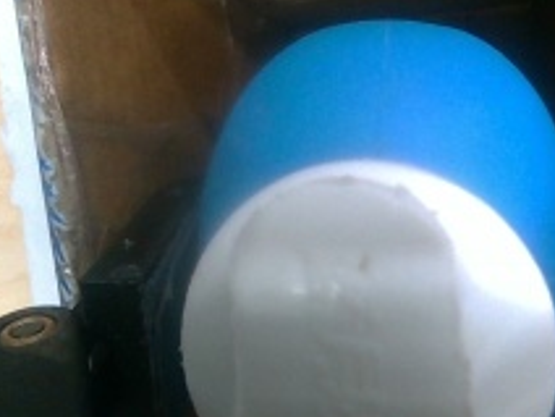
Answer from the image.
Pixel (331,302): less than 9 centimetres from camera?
yes
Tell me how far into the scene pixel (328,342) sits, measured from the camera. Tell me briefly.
Approximately 6 centimetres.
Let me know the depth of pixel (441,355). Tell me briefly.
It's about 6 centimetres away.
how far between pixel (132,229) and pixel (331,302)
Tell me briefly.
My estimate is 3 centimetres.
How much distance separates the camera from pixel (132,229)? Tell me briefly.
It's about 8 centimetres away.
